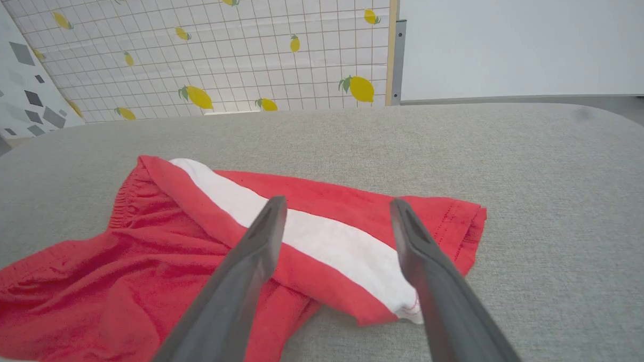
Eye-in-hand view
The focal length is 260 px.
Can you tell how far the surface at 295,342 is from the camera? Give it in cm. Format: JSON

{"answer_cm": 16.2}

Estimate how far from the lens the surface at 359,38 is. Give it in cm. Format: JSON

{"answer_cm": 78.1}

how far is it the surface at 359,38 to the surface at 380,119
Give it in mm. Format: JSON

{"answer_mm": 534}

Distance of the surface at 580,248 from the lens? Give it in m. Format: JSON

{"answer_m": 0.183}

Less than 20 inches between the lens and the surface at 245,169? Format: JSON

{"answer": true}

